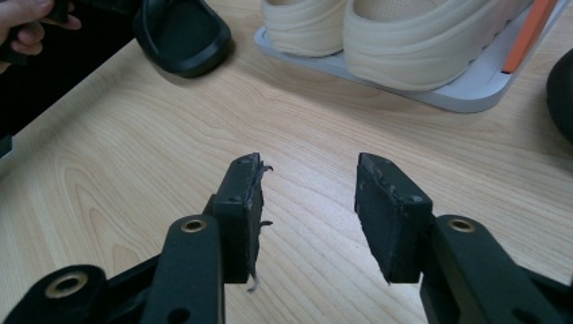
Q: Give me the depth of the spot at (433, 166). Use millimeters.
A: Around 182 millimeters
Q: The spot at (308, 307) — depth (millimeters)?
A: Around 160 millimeters
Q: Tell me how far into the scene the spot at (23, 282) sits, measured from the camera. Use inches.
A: Around 9.6 inches
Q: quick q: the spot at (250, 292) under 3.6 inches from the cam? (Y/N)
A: N
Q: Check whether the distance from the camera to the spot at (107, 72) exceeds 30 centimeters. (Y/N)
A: Y
